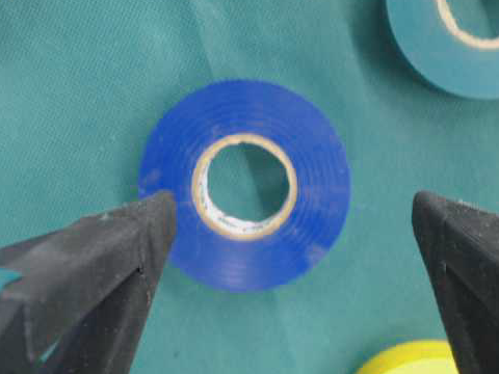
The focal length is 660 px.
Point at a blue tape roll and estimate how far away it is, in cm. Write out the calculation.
Pixel: (262, 111)
Opposite edges: (203, 90), (291, 279)
Size in pixels = sqrt((291 - 203)**2 + (279 - 90)**2) = 208 px
True size ~ 7.4 cm
Distance from the camera = focal length * true size / size in pixels = 660 * 7.4 / 208 = 23.5 cm
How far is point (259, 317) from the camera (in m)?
0.26
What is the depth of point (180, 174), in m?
0.23
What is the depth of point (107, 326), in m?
0.13
